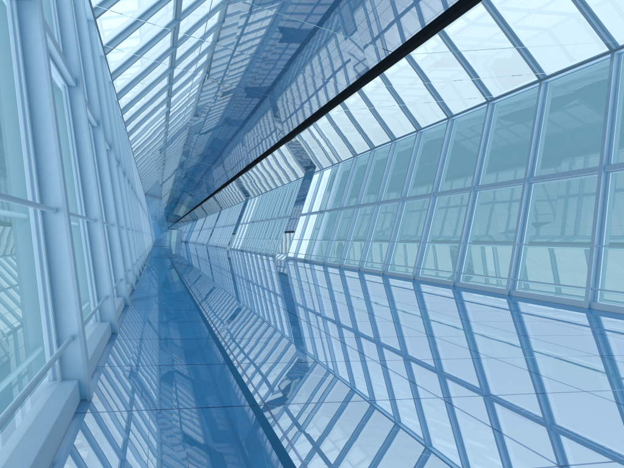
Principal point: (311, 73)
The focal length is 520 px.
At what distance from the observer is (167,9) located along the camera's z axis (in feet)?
26.6

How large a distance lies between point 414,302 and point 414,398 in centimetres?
537

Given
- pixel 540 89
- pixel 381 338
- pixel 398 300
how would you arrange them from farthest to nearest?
pixel 540 89, pixel 398 300, pixel 381 338

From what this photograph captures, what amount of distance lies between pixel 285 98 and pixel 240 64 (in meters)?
1.68

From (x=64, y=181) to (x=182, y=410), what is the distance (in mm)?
1370

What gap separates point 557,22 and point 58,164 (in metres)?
6.71

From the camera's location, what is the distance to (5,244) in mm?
15866

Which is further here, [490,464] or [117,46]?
[117,46]

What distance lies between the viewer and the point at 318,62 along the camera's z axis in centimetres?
872

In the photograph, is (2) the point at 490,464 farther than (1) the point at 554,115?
No

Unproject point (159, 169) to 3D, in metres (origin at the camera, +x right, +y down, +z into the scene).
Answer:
(-8.04, 5.07, 27.28)

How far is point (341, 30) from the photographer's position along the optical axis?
24.3 feet

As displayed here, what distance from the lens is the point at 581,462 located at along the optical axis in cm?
211

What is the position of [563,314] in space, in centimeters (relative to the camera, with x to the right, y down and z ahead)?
(346, 332, 710)

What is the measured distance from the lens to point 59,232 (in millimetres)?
2862

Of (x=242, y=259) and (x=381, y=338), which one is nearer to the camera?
(x=381, y=338)

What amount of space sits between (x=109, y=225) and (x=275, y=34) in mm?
3583

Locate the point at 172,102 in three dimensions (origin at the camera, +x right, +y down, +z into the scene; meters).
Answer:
(-3.65, 0.75, 13.46)

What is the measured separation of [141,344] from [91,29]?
6416 millimetres

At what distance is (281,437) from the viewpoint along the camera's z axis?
7.41 ft

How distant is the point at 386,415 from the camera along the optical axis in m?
2.60

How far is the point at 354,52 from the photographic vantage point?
8.01 metres

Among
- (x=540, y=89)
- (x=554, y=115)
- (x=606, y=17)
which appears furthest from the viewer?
(x=554, y=115)
